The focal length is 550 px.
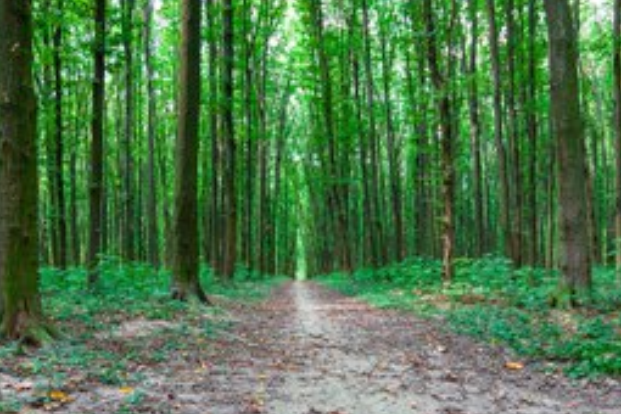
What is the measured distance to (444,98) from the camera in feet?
45.2

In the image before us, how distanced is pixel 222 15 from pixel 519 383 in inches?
605

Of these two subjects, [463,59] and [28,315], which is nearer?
[28,315]

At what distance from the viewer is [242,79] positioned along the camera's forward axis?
22.1 meters

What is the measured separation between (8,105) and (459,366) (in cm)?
598

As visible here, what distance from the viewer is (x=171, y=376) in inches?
226

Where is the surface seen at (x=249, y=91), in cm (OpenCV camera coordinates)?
(-240, -441, 2226)

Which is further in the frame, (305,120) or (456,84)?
(305,120)

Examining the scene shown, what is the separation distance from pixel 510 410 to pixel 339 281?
787 inches

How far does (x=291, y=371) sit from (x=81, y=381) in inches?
88.8

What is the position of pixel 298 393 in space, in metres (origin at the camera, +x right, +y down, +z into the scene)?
(-0.12, 1.89, 5.30)

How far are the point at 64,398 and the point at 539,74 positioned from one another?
734 inches

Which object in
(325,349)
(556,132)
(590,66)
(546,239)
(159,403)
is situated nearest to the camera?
(159,403)

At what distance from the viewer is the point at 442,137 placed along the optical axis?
547 inches

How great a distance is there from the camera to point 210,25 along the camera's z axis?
16836 millimetres

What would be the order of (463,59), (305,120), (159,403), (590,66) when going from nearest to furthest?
(159,403), (463,59), (590,66), (305,120)

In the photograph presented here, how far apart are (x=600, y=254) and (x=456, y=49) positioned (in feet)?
44.4

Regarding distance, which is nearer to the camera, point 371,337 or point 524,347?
point 524,347

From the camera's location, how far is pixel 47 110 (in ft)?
50.2

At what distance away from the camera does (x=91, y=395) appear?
191 inches

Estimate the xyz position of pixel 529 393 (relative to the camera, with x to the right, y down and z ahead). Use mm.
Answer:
(2078, 1792, 5030)

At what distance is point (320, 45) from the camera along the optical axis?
22.1 m

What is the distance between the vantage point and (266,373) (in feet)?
20.0
